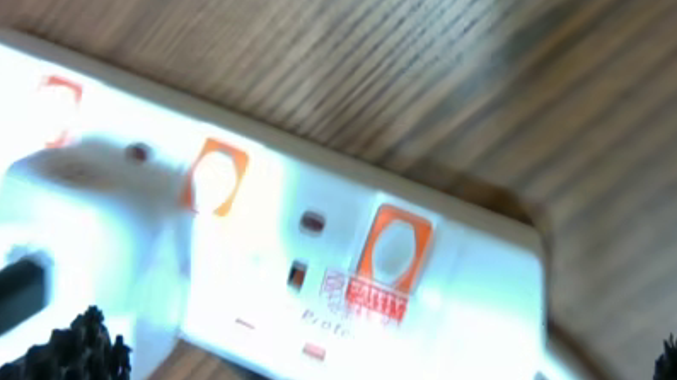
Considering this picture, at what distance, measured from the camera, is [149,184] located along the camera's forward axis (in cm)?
15.2

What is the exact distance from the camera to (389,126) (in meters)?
0.162

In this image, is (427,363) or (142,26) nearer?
(427,363)

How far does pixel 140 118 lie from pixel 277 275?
5.9 centimetres

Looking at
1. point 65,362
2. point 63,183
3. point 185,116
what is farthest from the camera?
point 185,116

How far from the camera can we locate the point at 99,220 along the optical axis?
137mm

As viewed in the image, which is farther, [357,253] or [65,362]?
[357,253]

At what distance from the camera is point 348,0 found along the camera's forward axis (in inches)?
6.07

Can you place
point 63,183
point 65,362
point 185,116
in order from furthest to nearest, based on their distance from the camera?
point 185,116
point 63,183
point 65,362

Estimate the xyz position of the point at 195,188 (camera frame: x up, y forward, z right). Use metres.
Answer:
(0.001, 0.158, -0.039)

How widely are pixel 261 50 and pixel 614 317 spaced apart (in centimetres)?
13.2

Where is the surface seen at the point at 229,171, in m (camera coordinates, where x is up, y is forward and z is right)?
(0.005, 0.155, -0.029)

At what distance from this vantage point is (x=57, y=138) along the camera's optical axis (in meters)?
0.169

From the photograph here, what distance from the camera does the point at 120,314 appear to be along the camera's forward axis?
0.483 feet

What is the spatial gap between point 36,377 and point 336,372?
9.8cm

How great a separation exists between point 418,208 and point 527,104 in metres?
0.042

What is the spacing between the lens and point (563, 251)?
157 millimetres

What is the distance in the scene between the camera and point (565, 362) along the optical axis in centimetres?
15.6

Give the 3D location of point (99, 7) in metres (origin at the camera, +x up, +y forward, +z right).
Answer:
(0.058, 0.180, -0.074)

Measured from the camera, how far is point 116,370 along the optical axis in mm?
98

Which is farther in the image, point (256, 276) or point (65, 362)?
point (256, 276)

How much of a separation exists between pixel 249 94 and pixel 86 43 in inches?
2.30
